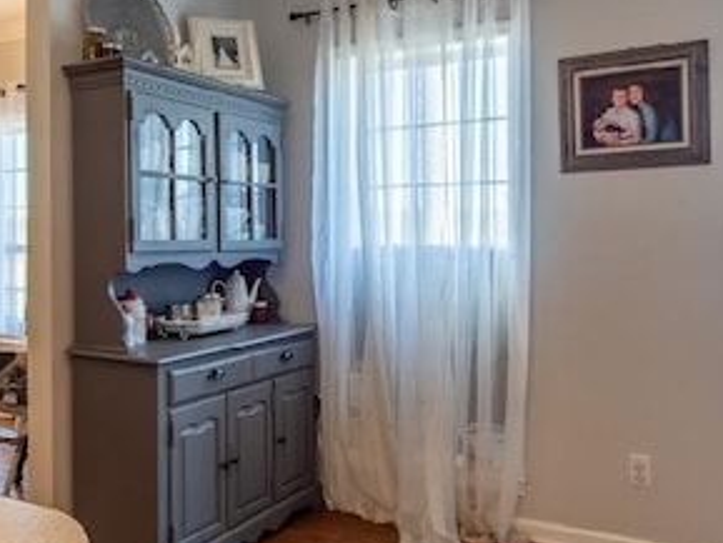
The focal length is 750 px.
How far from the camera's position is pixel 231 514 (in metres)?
2.82

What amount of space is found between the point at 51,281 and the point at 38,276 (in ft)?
0.16

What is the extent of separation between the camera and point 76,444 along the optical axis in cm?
268

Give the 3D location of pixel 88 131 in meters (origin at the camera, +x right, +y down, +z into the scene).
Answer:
(-0.98, -0.50, 2.62)

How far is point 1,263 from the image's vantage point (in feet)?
16.7

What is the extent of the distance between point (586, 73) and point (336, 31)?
1073 millimetres

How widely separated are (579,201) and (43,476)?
2.19 metres

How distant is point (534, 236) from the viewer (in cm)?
294

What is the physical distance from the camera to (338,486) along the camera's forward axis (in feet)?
10.9

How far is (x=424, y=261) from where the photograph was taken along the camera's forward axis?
9.89 ft

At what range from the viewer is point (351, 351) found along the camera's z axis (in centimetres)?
322

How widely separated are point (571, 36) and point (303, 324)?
1654 millimetres

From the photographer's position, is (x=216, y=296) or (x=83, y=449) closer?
(x=83, y=449)

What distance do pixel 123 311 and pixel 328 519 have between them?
131cm

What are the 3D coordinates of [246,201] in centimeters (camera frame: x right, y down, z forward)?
(-50, -31, 322)

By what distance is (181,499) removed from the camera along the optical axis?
258 centimetres

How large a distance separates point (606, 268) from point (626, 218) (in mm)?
199

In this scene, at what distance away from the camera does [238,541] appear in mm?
2845

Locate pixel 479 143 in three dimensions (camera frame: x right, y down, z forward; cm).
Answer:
(46, -50, 291)

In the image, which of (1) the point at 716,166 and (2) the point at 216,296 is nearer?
(1) the point at 716,166
